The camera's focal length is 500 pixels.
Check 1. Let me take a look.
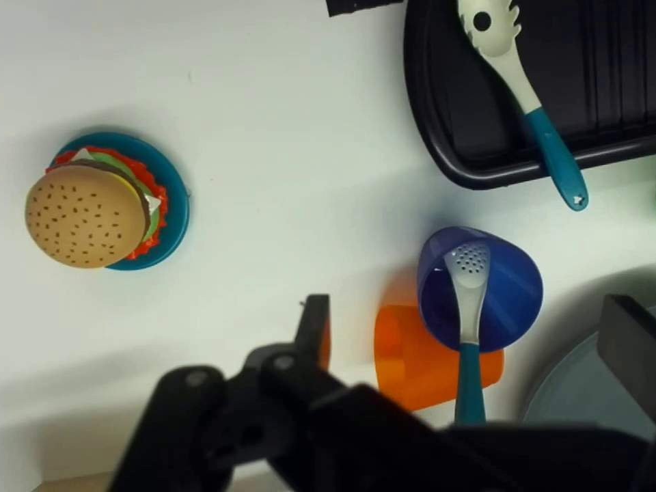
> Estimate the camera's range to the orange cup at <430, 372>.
The orange cup at <430, 372> lies at roughly 33.0 centimeters from the camera.
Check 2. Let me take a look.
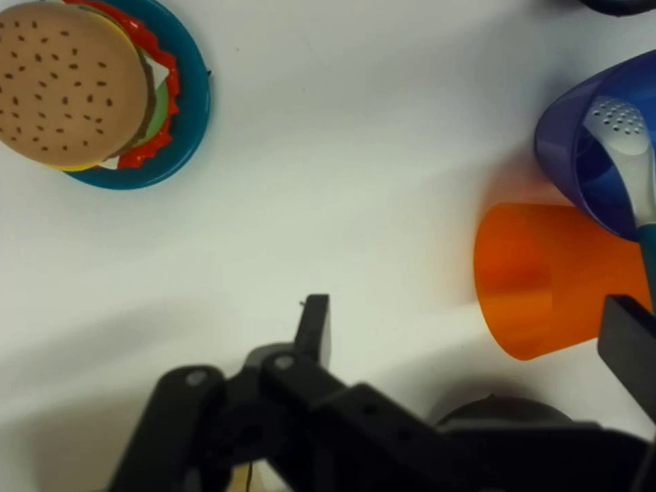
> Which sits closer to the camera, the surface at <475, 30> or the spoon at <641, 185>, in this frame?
Between the surface at <475, 30> and the spoon at <641, 185>, the one that comes first in depth is the spoon at <641, 185>.
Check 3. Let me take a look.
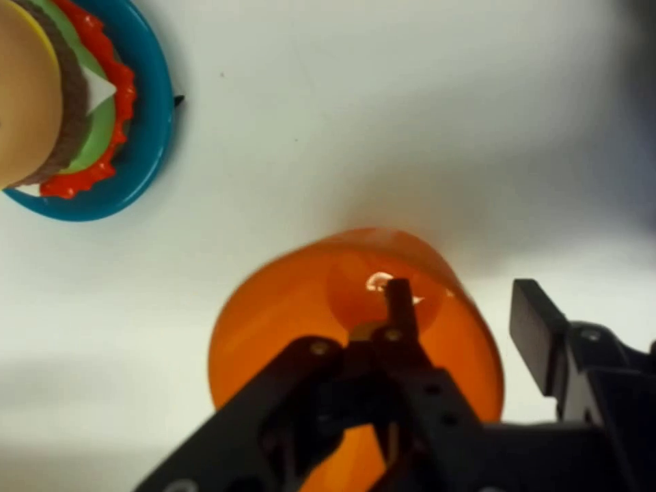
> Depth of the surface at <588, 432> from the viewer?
From where the picture was taken, the surface at <588, 432> is about 9.1 centimeters away.
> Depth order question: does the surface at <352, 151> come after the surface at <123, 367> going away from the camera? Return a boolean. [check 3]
False
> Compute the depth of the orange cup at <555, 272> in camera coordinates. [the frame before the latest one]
The depth of the orange cup at <555, 272> is 21.2 centimeters.
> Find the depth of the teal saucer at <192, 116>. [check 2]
The teal saucer at <192, 116> has a depth from the camera of 25.8 centimeters.
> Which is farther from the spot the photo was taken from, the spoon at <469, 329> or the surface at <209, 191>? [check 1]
Between the spoon at <469, 329> and the surface at <209, 191>, the greater distance from the camera belongs to the surface at <209, 191>.
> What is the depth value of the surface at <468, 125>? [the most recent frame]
By my estimate, the surface at <468, 125> is 18.4 centimeters from the camera.
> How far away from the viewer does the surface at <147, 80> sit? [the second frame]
The camera is separated from the surface at <147, 80> by 22.7 centimeters.
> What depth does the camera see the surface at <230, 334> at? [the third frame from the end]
The camera is separated from the surface at <230, 334> by 40.2 centimeters.
